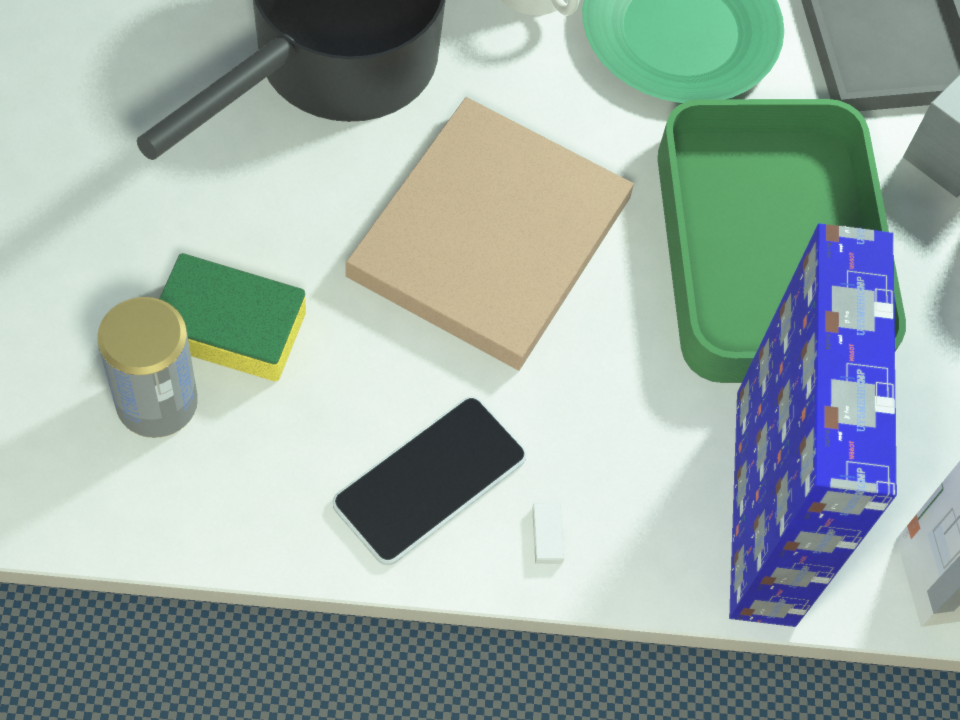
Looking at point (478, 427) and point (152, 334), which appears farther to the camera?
point (478, 427)

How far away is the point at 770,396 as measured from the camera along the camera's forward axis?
1.270m

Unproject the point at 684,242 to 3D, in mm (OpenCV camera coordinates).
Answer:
(173, -99, 1428)

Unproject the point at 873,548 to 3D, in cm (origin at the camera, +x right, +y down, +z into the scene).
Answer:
(31.7, 15.2, 136.3)

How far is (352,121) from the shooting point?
1514 mm

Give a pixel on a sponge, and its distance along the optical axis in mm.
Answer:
[235, 315], 1374 mm

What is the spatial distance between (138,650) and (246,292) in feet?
2.306

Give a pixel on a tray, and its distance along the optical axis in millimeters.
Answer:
[756, 213], 1498 millimeters

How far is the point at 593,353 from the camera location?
1425 mm

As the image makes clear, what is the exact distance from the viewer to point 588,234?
1448mm

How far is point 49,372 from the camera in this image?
138.1cm

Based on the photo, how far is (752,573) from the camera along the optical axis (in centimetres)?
125.5

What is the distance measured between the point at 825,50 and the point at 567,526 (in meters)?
0.532

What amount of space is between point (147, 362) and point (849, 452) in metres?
0.515

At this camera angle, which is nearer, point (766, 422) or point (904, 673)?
point (766, 422)

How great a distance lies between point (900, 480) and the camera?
4.569 feet

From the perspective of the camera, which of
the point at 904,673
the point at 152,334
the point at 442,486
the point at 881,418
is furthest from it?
the point at 904,673

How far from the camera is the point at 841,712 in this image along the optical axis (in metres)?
1.963

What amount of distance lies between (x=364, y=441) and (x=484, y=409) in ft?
0.333
